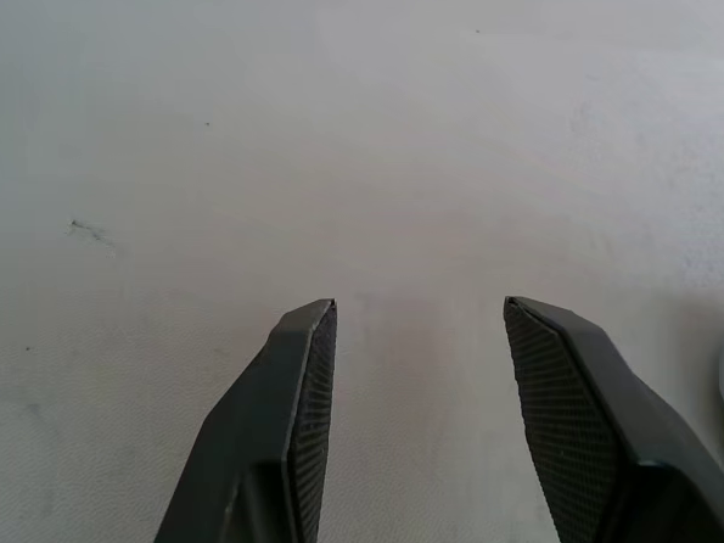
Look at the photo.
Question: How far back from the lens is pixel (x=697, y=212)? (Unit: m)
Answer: 0.180 meters

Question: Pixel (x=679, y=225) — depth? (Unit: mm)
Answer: 175 millimeters

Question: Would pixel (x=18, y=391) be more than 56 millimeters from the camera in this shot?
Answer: Yes

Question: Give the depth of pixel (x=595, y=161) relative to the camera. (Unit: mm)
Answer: 186 millimeters

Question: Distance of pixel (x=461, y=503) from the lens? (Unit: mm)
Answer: 106 millimeters

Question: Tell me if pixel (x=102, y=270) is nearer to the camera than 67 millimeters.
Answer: No

